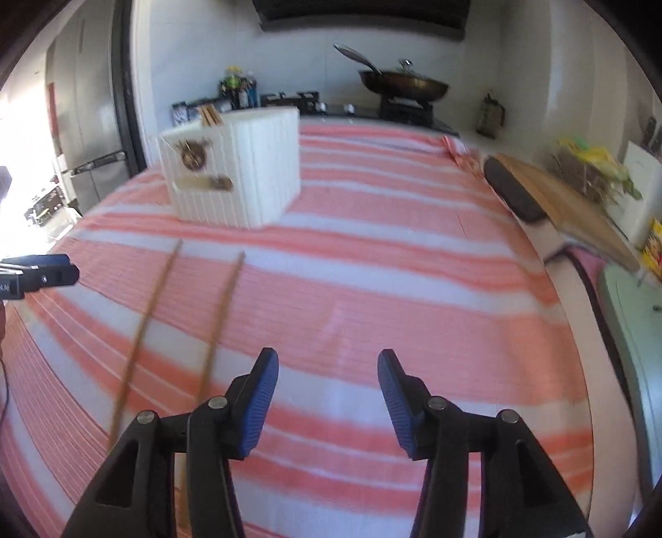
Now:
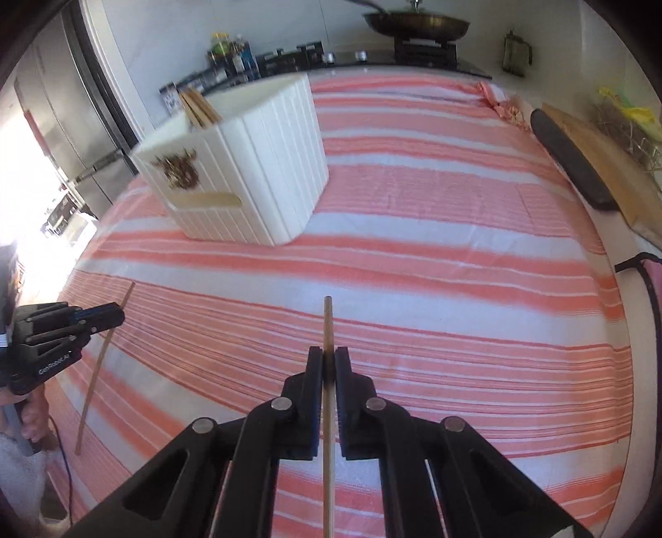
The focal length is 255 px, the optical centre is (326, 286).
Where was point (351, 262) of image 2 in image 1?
[308, 243]
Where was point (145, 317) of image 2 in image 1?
[128, 269]
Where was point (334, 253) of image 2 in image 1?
[295, 237]
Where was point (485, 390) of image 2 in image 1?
[414, 335]
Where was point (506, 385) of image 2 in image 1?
[434, 335]
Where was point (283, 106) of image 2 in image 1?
[278, 126]
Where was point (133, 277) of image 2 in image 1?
[124, 243]
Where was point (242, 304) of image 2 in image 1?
[216, 263]
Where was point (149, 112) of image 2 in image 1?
[158, 124]
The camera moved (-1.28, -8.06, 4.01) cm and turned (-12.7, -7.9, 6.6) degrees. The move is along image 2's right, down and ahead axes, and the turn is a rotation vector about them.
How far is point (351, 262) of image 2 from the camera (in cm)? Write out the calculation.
Same point in image 1: (308, 243)
Lens distortion: small
With the camera's turn undone = (308, 243) rotated by (12.7, 7.9, -6.6) degrees = (335, 182)
Disparity in y = 182 − 262 = -80 px
Pixels from centre = 182 − 286 = -104 px
Depth = (focal length × move down − pixels from centre × move ahead) / disparity = (255 × (-8.06) − (-104) × 4.01) / (-80) = (-2055.3 − (-417.04)) / (-80) = -1638.26 / (-80) = 20.5 cm
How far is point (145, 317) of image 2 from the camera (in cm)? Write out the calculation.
Same point in image 1: (128, 269)
Lens distortion: too large to triangulate
Estimated depth ≈ 21.7 cm
